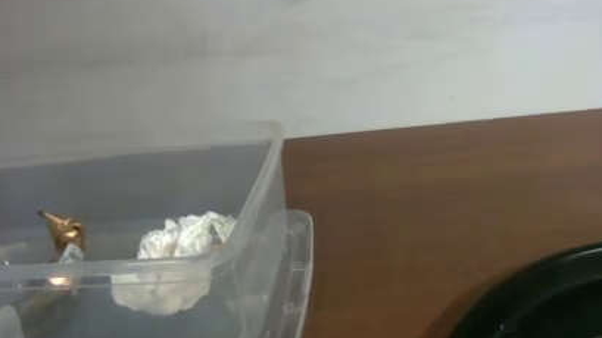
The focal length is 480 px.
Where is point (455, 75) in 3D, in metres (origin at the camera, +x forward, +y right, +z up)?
(0.581, 0.192, 0.116)

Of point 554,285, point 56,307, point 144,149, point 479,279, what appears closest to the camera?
point 56,307

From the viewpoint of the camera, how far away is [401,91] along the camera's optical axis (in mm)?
595

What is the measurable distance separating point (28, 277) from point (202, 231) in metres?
0.114

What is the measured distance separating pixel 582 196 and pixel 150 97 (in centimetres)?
50.1

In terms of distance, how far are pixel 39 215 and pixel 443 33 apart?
470 mm

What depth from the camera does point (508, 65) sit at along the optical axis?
57.2cm

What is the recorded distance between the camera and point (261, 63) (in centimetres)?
59.0

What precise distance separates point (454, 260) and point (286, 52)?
13.05 inches

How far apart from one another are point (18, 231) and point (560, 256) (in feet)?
1.581

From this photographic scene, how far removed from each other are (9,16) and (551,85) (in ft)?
2.122

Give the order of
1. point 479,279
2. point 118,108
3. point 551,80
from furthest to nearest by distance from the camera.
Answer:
point 118,108, point 551,80, point 479,279

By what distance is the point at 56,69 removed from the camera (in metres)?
0.610

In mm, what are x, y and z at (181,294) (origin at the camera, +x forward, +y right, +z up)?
(256, -62, -67)

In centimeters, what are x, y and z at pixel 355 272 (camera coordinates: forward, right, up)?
(37.4, 4.4, -8.2)

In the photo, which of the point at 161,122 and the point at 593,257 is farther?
the point at 161,122

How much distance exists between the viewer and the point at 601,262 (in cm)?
31.7

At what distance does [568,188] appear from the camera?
17.03 inches

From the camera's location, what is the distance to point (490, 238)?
1.263ft

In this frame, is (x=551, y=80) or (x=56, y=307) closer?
(x=56, y=307)

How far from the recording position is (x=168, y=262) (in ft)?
0.805

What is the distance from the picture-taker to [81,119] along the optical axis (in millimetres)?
637

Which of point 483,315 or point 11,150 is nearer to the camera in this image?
point 483,315
